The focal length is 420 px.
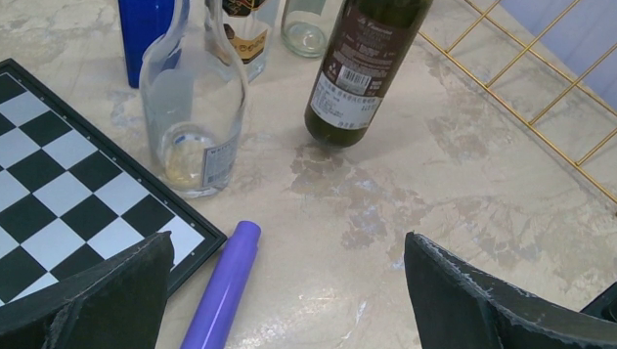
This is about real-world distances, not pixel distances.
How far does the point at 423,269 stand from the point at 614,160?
2.224 ft

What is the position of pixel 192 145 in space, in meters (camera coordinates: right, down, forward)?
(-0.100, -0.025, 0.363)

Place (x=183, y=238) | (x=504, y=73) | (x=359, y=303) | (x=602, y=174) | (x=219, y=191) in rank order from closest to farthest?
(x=183, y=238) → (x=359, y=303) → (x=219, y=191) → (x=602, y=174) → (x=504, y=73)

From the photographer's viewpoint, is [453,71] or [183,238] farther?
[453,71]

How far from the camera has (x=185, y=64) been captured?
1.030ft

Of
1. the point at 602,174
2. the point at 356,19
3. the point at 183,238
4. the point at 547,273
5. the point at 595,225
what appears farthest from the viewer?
the point at 602,174

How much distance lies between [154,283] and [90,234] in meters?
0.281

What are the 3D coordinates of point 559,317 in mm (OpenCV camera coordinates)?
(46, 26, 76)

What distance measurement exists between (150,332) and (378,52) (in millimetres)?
309

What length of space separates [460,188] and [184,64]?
0.372m

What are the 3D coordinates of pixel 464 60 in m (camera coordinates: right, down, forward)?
(0.261, -0.191, 0.694)

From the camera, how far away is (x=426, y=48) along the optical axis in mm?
686

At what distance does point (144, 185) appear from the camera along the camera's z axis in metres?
0.406

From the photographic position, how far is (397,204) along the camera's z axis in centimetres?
49.3

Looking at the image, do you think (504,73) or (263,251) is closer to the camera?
(263,251)

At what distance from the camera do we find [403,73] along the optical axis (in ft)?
2.082

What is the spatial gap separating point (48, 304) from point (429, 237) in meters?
0.440

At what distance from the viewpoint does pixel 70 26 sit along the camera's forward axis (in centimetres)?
52.6

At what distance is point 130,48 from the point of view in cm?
44.9

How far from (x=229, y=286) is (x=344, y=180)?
19.4cm

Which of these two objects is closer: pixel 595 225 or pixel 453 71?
pixel 595 225

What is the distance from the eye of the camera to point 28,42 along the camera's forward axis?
49.6cm

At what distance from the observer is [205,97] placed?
330 mm
